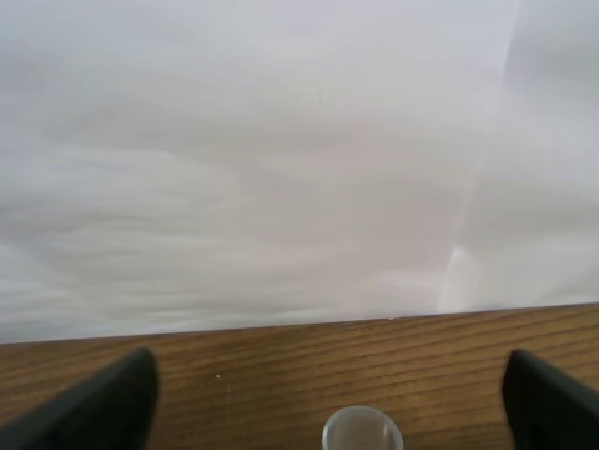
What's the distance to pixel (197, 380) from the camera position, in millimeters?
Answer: I'd estimate 250 mm.
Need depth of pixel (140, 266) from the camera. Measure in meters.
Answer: Estimated at 0.255 m.
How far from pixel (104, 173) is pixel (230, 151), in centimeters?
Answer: About 6.7 cm apart.
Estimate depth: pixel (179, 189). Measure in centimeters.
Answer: 22.7 cm.
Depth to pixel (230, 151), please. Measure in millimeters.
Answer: It's roughly 216 mm from the lens.
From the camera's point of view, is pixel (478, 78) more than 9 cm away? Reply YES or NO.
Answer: YES
